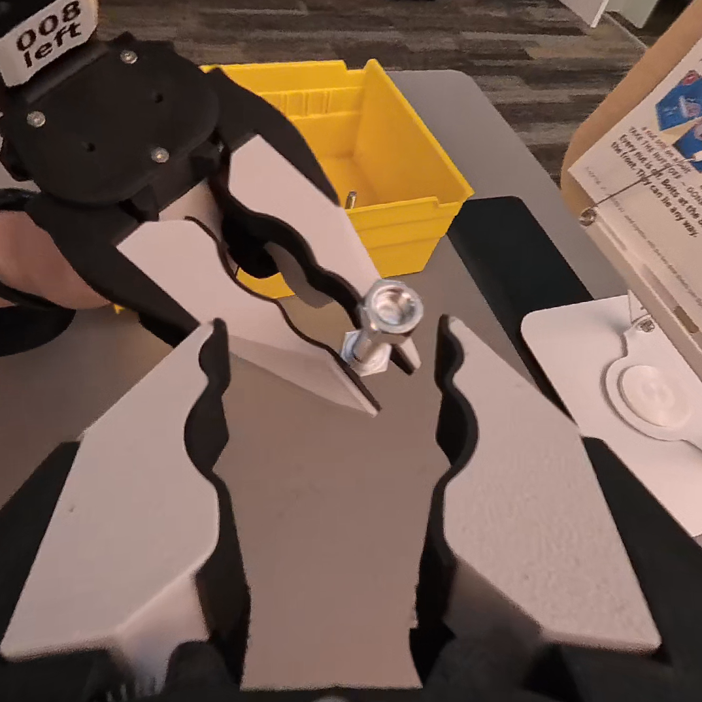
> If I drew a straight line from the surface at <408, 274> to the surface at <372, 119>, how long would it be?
17.4 cm
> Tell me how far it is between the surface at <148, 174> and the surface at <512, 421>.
14.7 cm
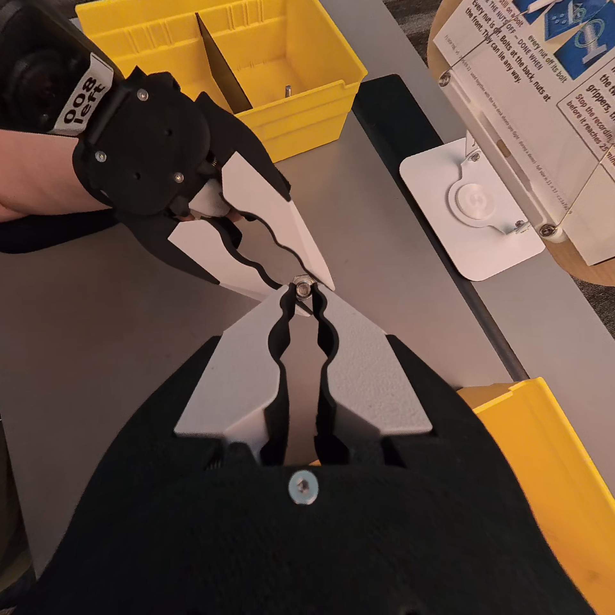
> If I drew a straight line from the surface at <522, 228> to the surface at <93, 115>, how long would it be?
47.5 cm
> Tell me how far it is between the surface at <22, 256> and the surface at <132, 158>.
32.1 cm
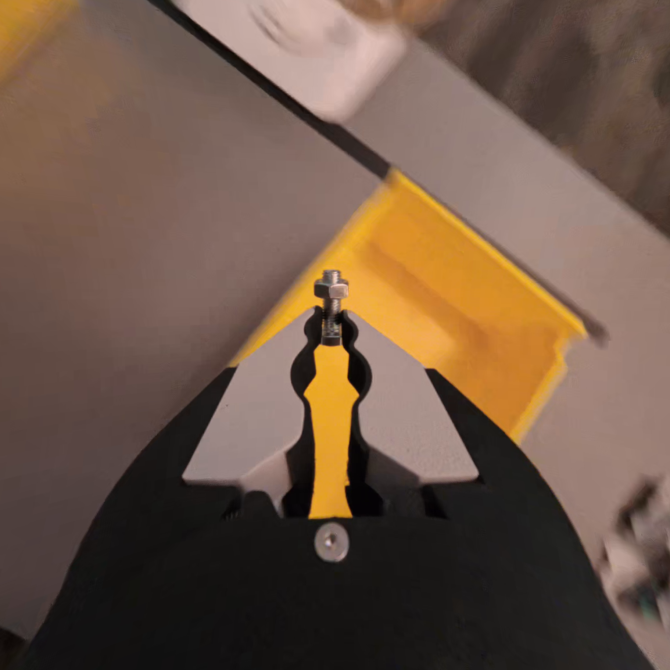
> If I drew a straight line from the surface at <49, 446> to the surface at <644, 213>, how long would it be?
193.1 cm
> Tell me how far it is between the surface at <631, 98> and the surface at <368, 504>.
197.7 cm
